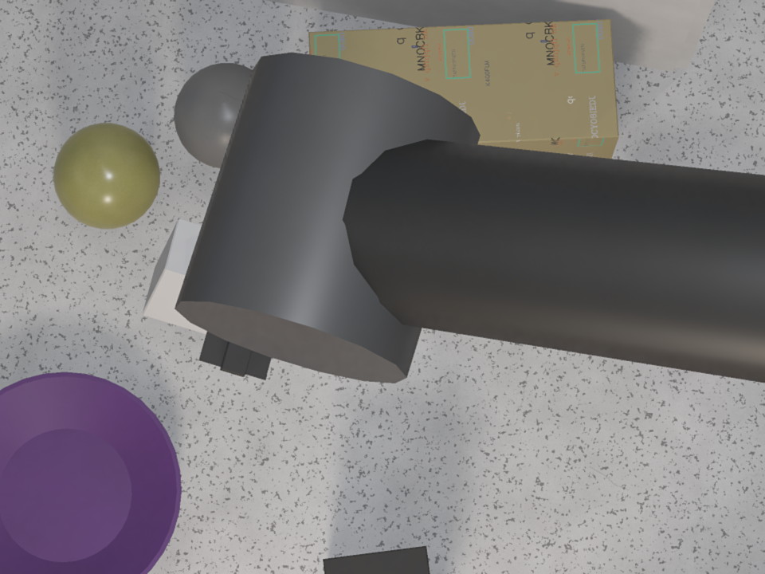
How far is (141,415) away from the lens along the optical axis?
1.379 metres

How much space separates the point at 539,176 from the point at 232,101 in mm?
479

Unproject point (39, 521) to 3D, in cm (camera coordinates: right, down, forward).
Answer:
(-21.2, 14.5, 138.1)

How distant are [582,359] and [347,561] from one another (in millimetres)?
211

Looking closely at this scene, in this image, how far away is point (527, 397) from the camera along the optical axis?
4.593 feet

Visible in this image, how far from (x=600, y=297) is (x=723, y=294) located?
0.055m

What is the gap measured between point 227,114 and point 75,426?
21.7 cm

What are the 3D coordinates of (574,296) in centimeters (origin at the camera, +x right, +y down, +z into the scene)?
(7.8, 0.4, 90.4)

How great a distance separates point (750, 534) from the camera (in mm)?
1380

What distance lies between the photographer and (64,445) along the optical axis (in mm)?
1391

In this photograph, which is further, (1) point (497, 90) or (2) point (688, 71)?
(2) point (688, 71)

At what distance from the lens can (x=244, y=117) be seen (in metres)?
1.002

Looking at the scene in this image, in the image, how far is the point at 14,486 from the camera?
1.386 metres

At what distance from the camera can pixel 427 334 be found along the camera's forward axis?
4.623ft

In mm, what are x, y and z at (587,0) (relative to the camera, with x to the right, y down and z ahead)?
(124, -173, 1348)

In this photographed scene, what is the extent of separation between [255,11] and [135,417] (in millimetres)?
280

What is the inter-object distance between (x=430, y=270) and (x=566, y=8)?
0.466m

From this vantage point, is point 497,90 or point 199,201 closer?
point 497,90

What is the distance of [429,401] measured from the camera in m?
1.400

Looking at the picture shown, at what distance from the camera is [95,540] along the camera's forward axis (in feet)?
4.523
